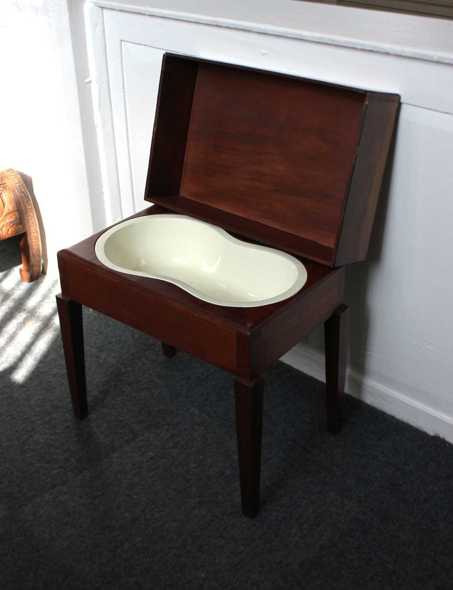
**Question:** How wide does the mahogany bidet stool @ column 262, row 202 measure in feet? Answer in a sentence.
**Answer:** My estimate is 1.5 ft.

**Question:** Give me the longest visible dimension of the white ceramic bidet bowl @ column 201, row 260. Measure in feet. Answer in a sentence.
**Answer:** I'd guess 1.6 ft.

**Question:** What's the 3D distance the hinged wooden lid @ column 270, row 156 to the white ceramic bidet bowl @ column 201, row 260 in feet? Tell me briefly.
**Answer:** roughly 1.0 ft

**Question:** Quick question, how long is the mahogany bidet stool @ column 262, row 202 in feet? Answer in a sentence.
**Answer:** I'd say 2.9 ft.

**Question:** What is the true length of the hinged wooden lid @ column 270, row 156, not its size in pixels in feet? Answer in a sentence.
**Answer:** It's 1.7 ft long.

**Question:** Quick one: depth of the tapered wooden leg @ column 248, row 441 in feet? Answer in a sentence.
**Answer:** It's roughly 6.7 ft from the lens.

